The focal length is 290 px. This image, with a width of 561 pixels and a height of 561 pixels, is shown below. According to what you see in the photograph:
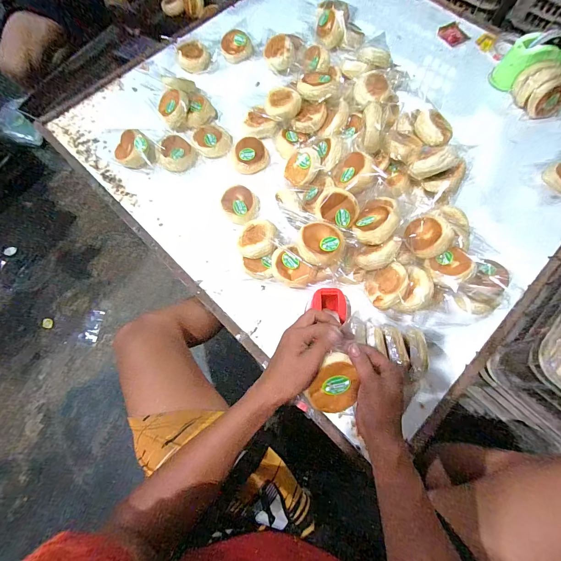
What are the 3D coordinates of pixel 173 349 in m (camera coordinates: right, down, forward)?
(-0.197, 0.128, 0.544)

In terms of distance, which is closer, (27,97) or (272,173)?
(272,173)

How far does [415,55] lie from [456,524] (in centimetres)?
117.3

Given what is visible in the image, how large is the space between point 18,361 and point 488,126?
61.52 inches

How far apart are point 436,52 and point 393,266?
2.647 feet

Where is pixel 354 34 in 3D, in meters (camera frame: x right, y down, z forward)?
(0.217, -0.722, 0.866)

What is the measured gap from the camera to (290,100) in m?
0.739

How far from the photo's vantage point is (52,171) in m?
1.105

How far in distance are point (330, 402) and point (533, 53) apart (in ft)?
3.464

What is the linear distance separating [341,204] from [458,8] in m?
1.088

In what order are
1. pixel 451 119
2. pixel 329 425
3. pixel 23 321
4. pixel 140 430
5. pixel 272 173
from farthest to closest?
pixel 23 321 > pixel 451 119 > pixel 272 173 > pixel 329 425 > pixel 140 430

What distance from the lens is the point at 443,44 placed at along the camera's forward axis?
931 mm

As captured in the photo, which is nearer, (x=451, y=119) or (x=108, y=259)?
(x=451, y=119)

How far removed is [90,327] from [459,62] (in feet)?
4.635

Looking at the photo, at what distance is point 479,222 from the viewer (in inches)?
27.68

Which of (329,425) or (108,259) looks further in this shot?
(108,259)

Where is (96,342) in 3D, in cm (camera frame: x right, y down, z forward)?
(-57.0, 19.1, 91.2)

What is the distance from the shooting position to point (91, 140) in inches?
30.67

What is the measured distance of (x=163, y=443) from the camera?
46.2cm

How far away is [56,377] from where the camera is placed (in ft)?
2.930

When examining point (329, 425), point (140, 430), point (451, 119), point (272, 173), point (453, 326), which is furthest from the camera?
point (451, 119)

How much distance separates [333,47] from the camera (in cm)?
86.8

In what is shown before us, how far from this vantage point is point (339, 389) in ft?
1.324
